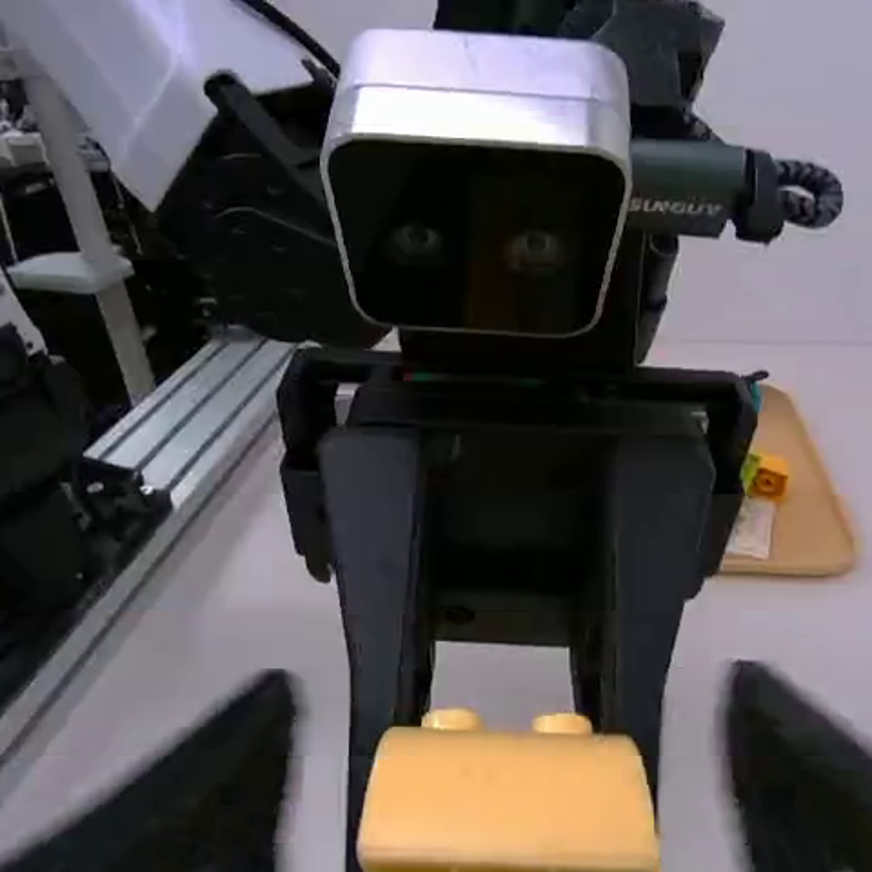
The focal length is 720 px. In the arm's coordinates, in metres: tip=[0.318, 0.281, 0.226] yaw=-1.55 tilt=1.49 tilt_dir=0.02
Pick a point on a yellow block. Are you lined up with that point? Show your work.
Yellow block: at (458, 800)
Where the gripper would land if it went straight down: below the picture
Gap right in the picture ≈ -0.006 m
Gap up in the picture ≈ -0.017 m (measured in the arm's xy plane; from this camera angle, the point appears above the landing spot)
Picture right, in the arm's axes = (cos(yaw), sin(yaw)) = (cos(-1.55), sin(-1.55)) = (0.021, -1.000)
Picture up, in the arm's axes = (-sin(yaw), cos(yaw)) = (1.000, 0.021)
Move = gap right × picture right + gap up × picture up = -0.006 × (0.021, -1.000) + (-0.017) × (1.000, 0.021) = (-0.017, 0.006) m
New position = tip + move = (0.318, 0.281) + (-0.017, 0.006) = (0.301, 0.287) m
Length of the move = √((-0.017)² + 0.006²) = 0.018 m
Lined up (within 0.02 m)? 0.018 < 0.02, so yes
